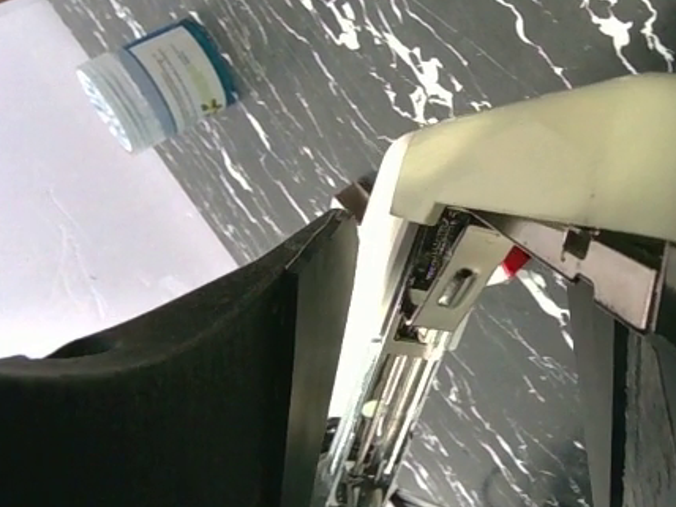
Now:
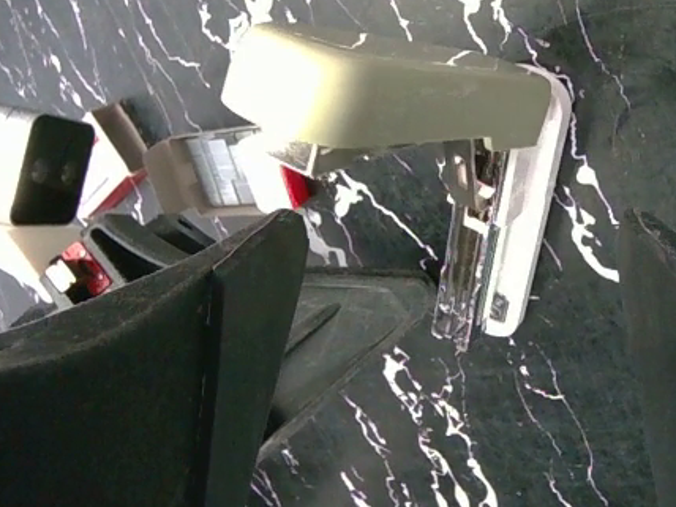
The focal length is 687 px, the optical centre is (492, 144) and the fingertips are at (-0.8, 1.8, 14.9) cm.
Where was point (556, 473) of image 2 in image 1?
out of view
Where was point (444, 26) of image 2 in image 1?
[599, 66]
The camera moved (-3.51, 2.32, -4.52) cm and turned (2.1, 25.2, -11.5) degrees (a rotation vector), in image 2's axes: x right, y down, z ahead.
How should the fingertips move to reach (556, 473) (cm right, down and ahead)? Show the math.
Match in image 1: out of view, so can't triangulate
Estimated depth ≈ 28.3 cm
Right of the camera = (x − centre x) × depth ÷ focal length = (556 − 492) × 28.3 ÷ 687 = 2.6 cm
Down from the camera = (y − centre y) × depth ÷ focal length = (473 − 144) × 28.3 ÷ 687 = 13.6 cm
Offset = (right, down, depth) − fingertips = (2.6, 13.6, 28.3) − (-0.8, 1.8, 14.9) = (3.4, 11.8, 13.4) cm
If I closed now, would that point be between the fingertips? no
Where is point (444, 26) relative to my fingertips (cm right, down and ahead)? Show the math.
Match in image 1: (599, 66)
Lens distortion: small
Corrected for the turn = (599, 66) rotated by (-2.1, -25.2, 11.5) degrees = (304, 82)
Shift in x = 304 − 444 = -140 px
Pixels from centre = 304 − 492 = -188 px
Depth = (focal length × move right − pixels from centre × move ahead) ÷ shift = (687 × (-3.51) − (-188) × (-4.52)) ÷ (-140) = (-2411.37 − 849.76) ÷ (-140) = -3261.13 ÷ (-140) = 23.3 cm
Right of the camera = (x − centre x) × depth ÷ focal length = (444 − 492) × 23.3 ÷ 687 = -1.6 cm
Down from the camera = (y − centre y) × depth ÷ focal length = (26 − 144) × 23.3 ÷ 687 = -4.0 cm
Offset = (right, down, depth) − fingertips = (-1.6, -4.0, 23.3) − (-0.8, 1.8, 14.9) = (-0.8, -5.8, 8.4) cm
If I closed now, would that point be between the fingertips? no
